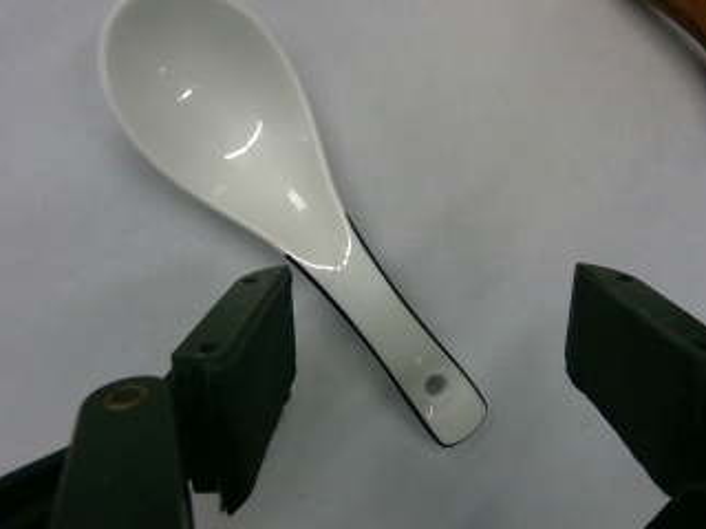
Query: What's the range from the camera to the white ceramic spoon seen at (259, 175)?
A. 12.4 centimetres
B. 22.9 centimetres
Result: A.
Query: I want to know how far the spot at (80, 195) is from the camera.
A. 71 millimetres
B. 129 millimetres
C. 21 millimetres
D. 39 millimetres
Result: B.
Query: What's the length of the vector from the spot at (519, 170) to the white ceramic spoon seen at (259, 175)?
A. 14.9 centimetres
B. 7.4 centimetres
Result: B.
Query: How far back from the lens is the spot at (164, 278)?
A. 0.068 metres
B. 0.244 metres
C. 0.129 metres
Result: C.
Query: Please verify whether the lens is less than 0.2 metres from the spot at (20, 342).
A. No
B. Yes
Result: B.
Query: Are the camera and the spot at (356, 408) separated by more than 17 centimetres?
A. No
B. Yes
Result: A.
